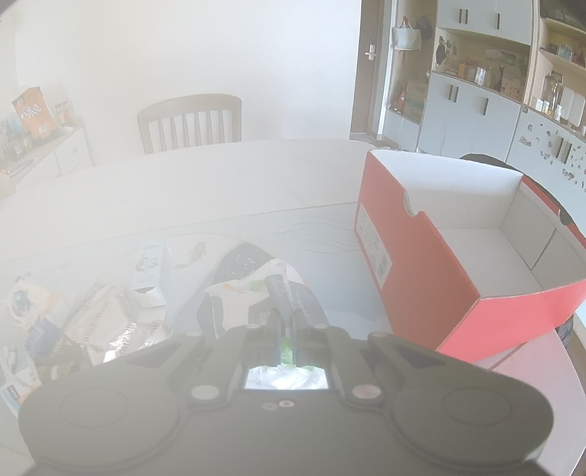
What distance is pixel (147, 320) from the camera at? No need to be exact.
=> That's 23 cm.
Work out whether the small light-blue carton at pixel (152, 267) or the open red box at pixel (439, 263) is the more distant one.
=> Probably the small light-blue carton.
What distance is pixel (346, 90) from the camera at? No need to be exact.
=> 114 cm from the camera.
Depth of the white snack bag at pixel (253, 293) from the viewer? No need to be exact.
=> Its depth is about 16 cm.
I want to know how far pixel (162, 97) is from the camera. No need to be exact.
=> The depth is 96 cm.
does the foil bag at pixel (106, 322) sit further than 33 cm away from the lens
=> No.
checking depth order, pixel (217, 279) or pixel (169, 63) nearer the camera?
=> Pixel (217, 279), I think.
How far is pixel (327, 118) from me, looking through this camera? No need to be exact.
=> I'd estimate 123 cm.
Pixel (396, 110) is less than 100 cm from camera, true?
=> No.
